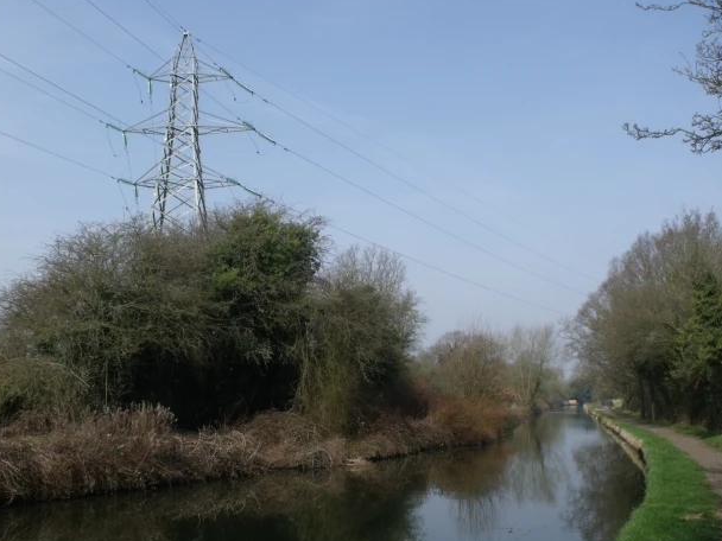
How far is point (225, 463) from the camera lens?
2008 centimetres

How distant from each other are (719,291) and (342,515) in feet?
54.7

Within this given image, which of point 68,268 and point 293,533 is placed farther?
point 68,268

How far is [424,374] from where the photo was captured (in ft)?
126

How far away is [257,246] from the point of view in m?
23.1

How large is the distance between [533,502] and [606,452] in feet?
44.8

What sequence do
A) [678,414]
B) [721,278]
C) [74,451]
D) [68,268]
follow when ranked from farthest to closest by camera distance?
1. [678,414]
2. [721,278]
3. [68,268]
4. [74,451]

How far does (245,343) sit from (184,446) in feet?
15.1

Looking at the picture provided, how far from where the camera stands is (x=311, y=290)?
81.1 ft

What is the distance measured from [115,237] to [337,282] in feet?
28.7

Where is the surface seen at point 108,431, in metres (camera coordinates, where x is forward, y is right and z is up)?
(17.10, -6.29, -4.01)

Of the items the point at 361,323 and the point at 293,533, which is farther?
the point at 361,323

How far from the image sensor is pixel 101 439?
54.6 feet

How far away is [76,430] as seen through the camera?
16723mm

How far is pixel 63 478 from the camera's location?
15.7m

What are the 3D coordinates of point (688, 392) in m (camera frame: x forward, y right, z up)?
(30.77, 14.17, -5.28)

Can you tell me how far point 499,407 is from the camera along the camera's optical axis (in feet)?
130

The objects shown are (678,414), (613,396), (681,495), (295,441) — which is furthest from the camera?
(613,396)

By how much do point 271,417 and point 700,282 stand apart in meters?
16.3

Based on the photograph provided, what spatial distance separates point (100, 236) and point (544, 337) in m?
50.4

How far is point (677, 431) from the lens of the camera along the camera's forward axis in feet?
101

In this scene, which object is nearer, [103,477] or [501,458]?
[103,477]

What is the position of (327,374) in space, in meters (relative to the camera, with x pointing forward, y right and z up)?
(24.27, -1.19, -3.63)
